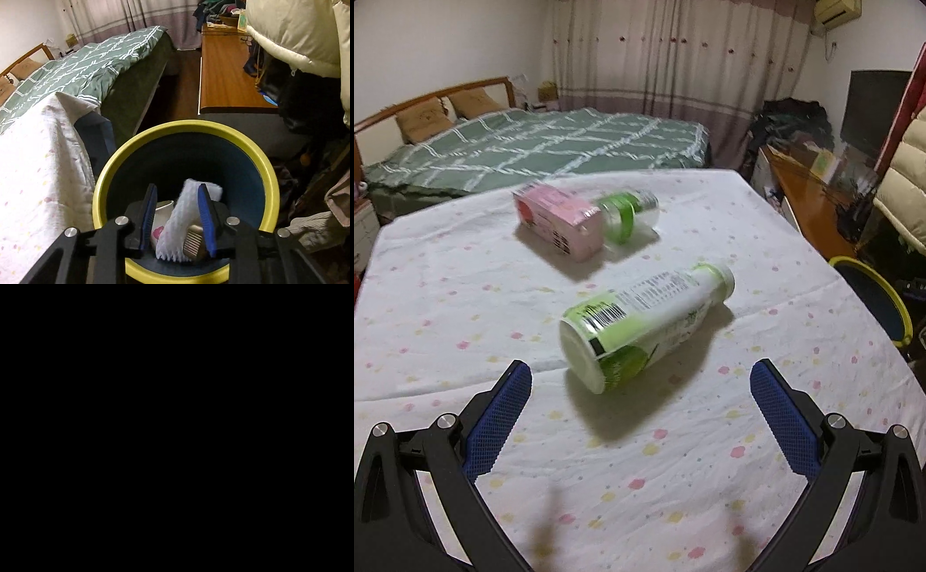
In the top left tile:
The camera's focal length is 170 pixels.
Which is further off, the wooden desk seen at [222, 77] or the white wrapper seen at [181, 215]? Looks like the wooden desk.
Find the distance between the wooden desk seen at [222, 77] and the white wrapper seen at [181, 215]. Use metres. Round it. Best guess: 0.54 metres.
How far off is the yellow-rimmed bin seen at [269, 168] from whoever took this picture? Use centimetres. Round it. Its depth is about 19 centimetres.
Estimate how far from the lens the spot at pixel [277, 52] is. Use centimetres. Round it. It's 20 centimetres away.
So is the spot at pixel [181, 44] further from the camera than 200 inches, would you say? No
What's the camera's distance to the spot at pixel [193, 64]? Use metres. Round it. Close to 2.16 metres.
